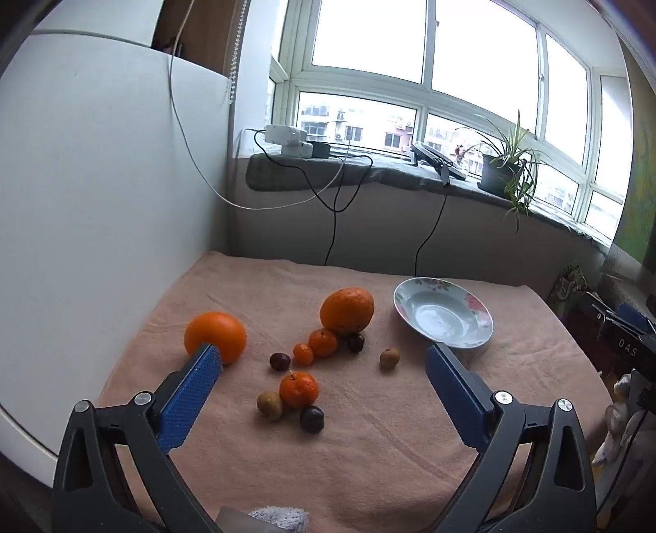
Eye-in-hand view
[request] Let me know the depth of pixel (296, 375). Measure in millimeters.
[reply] Estimated at 245 mm.
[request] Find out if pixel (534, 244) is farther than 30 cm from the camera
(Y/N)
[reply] Y.
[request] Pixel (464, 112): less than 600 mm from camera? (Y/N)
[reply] N.
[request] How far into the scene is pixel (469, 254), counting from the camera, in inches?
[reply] That's 25.0 in.
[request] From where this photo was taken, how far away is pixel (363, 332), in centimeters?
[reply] About 35.8 cm.
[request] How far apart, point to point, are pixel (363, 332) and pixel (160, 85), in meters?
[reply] About 0.467 m.
